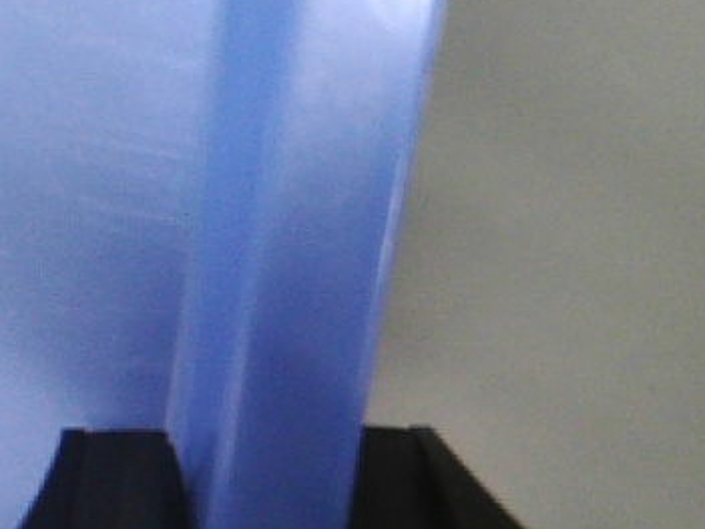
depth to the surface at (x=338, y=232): 3.9 in
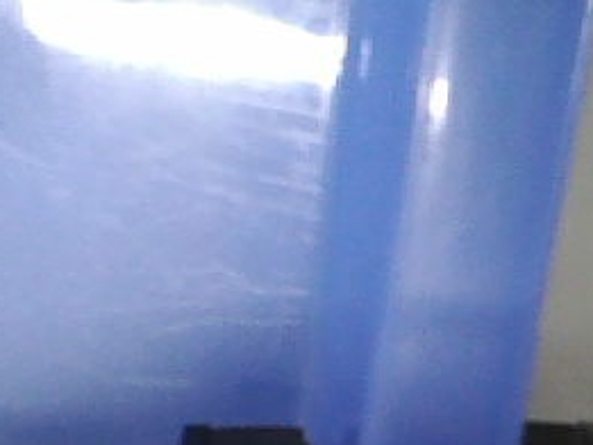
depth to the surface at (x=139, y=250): 5.8 in
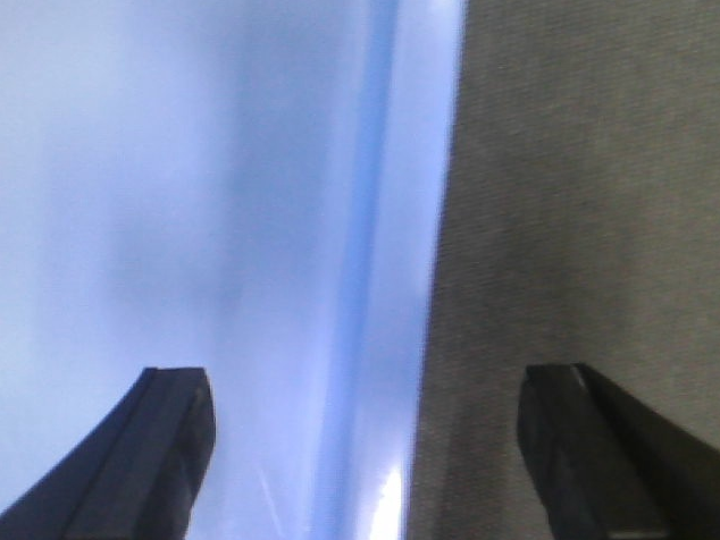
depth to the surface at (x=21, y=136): 7.0 in
